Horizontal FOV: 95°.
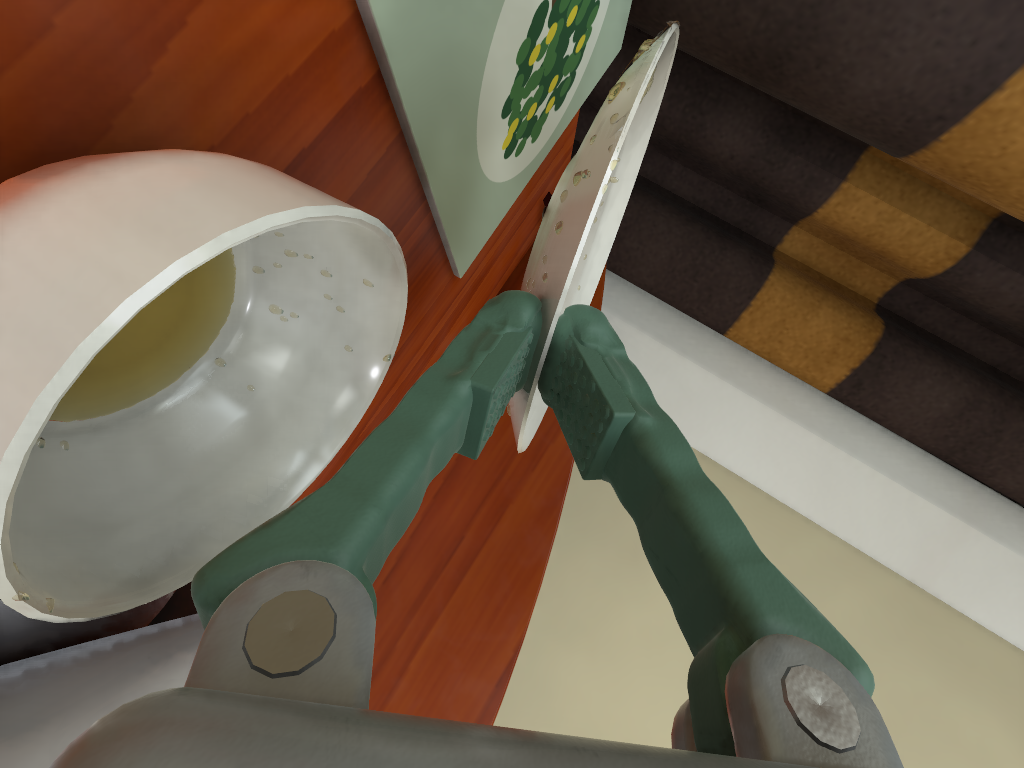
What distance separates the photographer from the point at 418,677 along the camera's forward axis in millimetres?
424

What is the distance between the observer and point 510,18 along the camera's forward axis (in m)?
0.22

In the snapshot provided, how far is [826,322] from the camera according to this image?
54.6 centimetres

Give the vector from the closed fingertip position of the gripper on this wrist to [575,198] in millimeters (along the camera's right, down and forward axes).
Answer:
(7, -33, -18)

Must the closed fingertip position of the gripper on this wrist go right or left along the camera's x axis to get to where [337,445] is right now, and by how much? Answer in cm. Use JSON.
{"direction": "left", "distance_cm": 7.1}

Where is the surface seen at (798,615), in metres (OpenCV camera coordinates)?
(0.043, 0.035, 0.071)

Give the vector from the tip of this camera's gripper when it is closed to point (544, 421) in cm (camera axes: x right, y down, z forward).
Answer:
(2.5, 5.0, 34.3)

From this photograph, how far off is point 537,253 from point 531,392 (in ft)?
0.14

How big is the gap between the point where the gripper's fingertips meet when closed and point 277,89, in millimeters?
111

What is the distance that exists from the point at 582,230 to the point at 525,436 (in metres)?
0.10

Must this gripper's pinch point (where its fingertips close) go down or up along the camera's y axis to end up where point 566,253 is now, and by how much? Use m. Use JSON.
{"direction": "up", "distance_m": 0.019}

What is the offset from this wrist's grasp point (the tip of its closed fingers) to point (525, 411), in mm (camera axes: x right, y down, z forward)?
(-4, 20, 0)

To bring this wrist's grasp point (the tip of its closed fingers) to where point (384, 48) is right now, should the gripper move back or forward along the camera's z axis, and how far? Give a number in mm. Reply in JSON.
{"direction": "forward", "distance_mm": 28}

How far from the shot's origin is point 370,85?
0.18 meters

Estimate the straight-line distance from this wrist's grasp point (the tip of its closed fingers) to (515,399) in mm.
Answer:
21

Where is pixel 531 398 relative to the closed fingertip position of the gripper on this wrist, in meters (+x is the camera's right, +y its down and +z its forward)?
(-0.003, 0.016, -0.004)

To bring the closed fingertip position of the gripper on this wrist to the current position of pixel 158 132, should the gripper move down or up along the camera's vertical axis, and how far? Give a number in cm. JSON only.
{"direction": "up", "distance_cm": 5.2}

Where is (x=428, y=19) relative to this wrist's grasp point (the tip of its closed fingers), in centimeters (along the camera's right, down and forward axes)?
(-3.9, -12.2, 3.9)

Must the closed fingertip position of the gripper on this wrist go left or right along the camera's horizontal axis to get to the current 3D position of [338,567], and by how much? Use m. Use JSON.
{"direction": "left", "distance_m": 0.030}
